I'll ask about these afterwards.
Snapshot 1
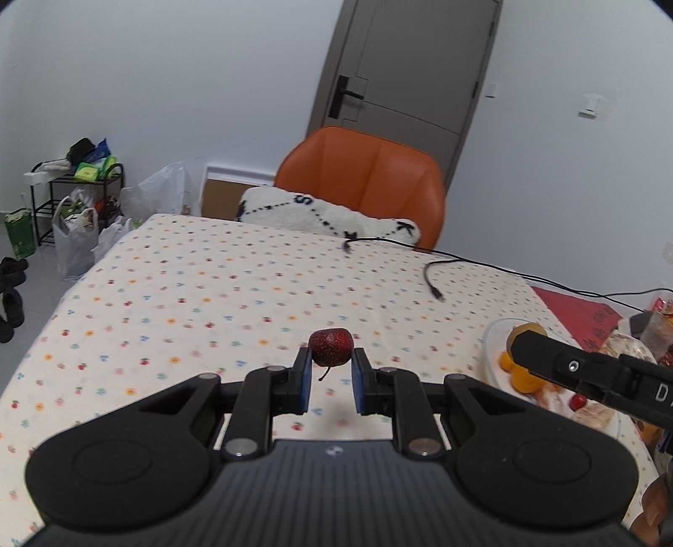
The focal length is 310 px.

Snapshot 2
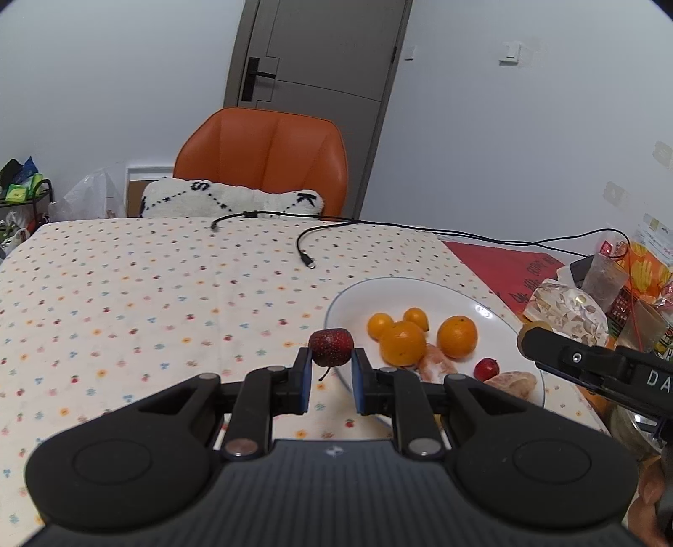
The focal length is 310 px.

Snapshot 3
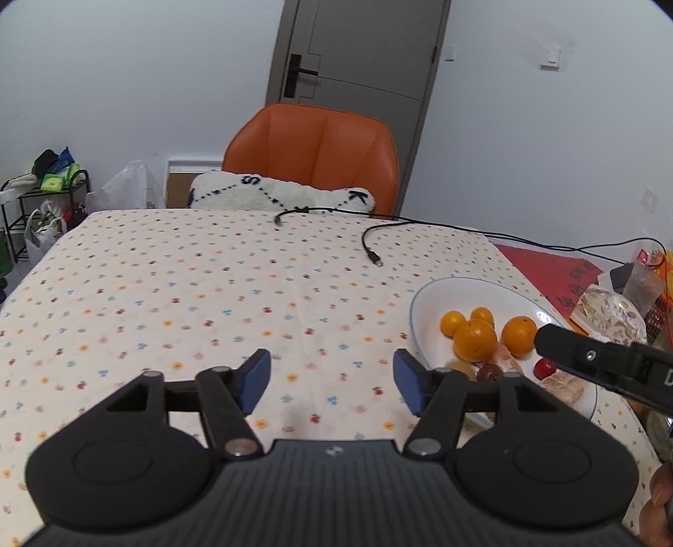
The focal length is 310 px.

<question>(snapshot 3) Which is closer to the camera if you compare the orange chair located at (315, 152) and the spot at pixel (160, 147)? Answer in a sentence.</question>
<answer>The orange chair located at (315, 152) is closer.</answer>
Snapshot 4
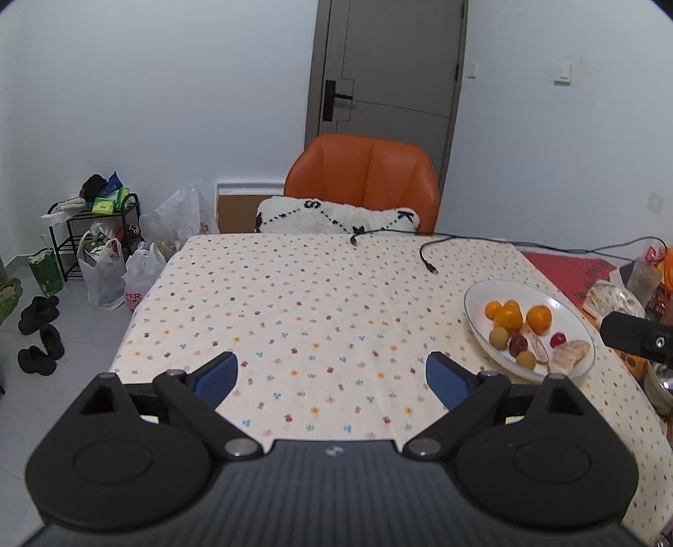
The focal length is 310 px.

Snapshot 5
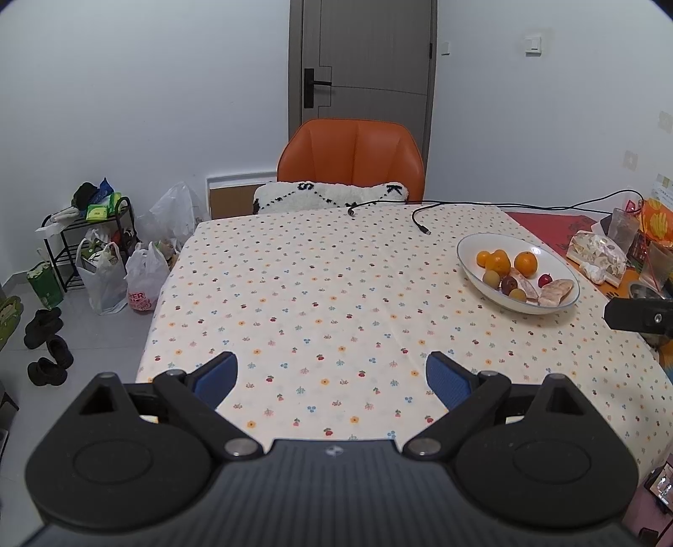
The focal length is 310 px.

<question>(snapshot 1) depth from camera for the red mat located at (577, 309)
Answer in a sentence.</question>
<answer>It's 54.2 centimetres away.</answer>
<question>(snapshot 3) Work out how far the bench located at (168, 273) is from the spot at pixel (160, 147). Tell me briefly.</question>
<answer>Straight line: 144.5 centimetres.</answer>
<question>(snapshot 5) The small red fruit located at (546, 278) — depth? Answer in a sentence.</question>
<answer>The camera is 39.8 centimetres from the small red fruit located at (546, 278).</answer>
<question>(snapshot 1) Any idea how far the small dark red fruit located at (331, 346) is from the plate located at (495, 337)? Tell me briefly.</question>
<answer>23.8 centimetres or so.</answer>
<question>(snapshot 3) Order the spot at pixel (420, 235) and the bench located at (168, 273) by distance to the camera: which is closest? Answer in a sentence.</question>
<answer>The bench located at (168, 273) is nearer the lens.</answer>
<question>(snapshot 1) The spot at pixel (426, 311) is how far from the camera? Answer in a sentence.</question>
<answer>It's about 37.8 centimetres away.</answer>
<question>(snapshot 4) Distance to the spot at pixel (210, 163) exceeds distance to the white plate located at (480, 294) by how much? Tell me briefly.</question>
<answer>Around 115.1 centimetres deeper.</answer>
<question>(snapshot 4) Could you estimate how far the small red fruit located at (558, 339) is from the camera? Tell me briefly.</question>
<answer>Roughly 33.8 centimetres.</answer>
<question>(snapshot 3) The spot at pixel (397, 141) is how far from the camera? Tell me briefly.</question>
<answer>161.9 centimetres.</answer>
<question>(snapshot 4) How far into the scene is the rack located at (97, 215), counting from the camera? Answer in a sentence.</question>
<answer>The camera is 133.2 centimetres from the rack located at (97, 215).</answer>
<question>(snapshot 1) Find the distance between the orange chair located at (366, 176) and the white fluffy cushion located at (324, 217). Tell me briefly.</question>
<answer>~19.9 centimetres</answer>
